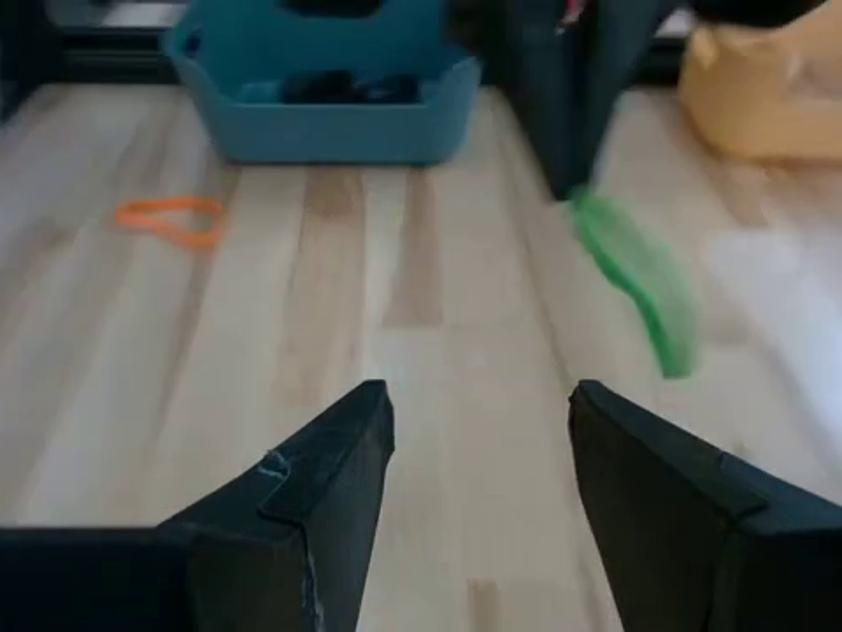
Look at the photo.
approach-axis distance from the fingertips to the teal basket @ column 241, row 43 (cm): 38.9
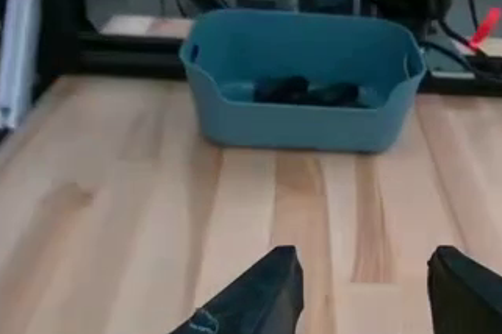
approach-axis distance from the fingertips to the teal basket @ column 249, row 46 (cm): 43.6
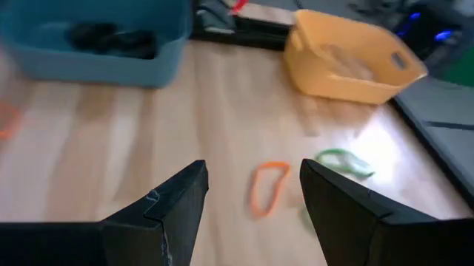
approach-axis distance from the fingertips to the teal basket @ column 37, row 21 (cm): 24.6
